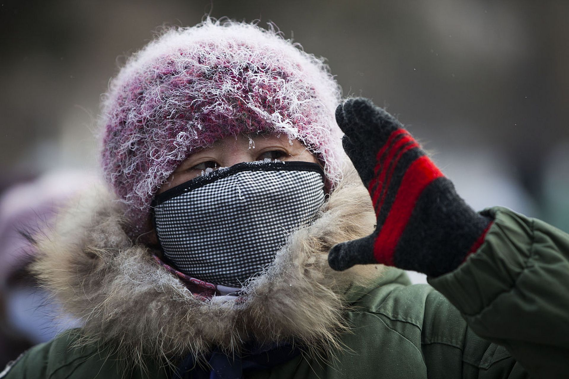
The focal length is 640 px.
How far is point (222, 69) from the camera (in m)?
0.689
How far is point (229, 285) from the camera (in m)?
0.634
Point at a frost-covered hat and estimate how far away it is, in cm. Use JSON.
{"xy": [211, 104], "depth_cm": 67.2}
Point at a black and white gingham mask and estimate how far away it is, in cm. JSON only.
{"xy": [235, 217], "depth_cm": 62.2}
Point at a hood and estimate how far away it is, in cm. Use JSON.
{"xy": [182, 315], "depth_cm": 60.1}
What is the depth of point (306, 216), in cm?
64.0
